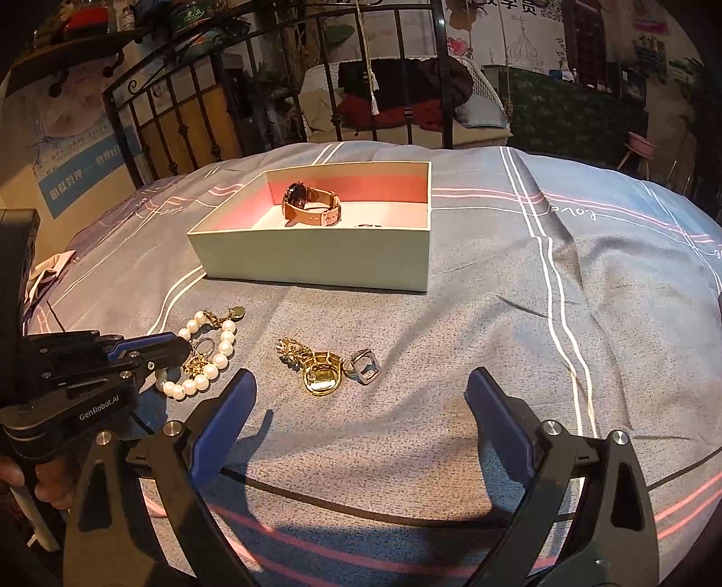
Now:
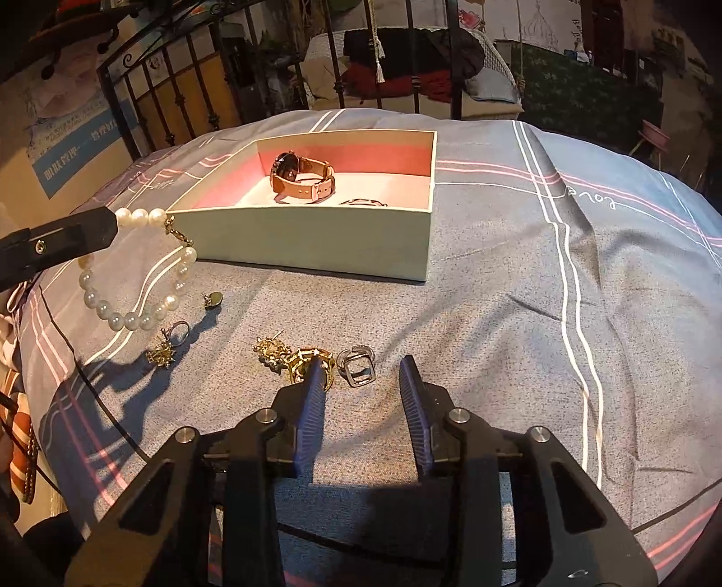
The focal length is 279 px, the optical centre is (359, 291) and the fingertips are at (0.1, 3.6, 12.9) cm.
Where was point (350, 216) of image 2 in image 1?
[359, 236]
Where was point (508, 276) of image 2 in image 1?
[498, 282]
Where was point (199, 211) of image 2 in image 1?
[220, 233]
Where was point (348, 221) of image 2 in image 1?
[357, 241]
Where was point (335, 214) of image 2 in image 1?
[345, 235]
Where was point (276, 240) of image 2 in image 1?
[295, 259]
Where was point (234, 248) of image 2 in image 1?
[253, 267]
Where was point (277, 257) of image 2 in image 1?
[293, 275]
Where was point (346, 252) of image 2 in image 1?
[357, 268]
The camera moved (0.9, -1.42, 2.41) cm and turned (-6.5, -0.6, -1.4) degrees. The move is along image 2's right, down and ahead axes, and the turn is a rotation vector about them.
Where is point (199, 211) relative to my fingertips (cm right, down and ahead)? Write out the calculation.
In image 1: (220, 233)
Lens distortion: too large to triangulate
Depth by eye ≈ 16.2 cm
Right of the camera ≈ -10.9 cm
Down from the camera ≈ -5.5 cm
From the fingertips = (right, down, depth) - fingertips = (-10.9, -5.5, 16.2) - (0.1, 3.6, 12.9) = (-11.0, -9.1, 3.3) cm
Is that point where the fingertips would close? no
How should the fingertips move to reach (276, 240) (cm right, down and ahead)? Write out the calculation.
In image 1: (295, 259)
Lens distortion: too large to triangulate
Depth by eye ≈ 16.5 cm
Right of the camera ≈ -5.1 cm
Down from the camera ≈ -3.2 cm
From the fingertips = (right, down, depth) - fingertips = (-5.1, -3.2, 16.5) - (0.1, 3.6, 12.9) = (-5.2, -6.8, 3.6) cm
Is that point where the fingertips would close? no
